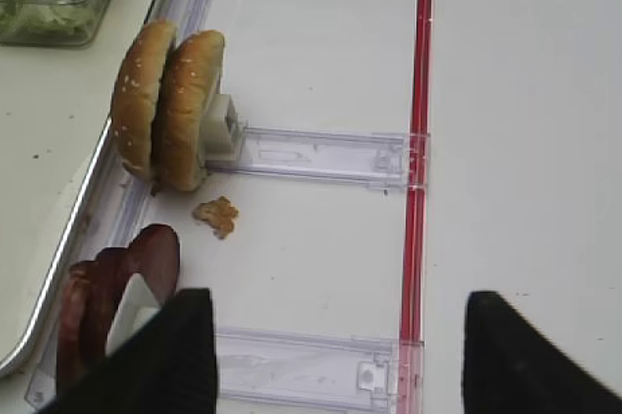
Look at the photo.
side-to-side offset of the crumb at column 218, row 215 from fingertips
(in mm) A rough figure will do. Number only. Use signs: + is left.
67
How far must I push the gripper forward so the fingertips line up with the crumb at column 218, row 215? (in mm) A rough figure will do. Number only.
232
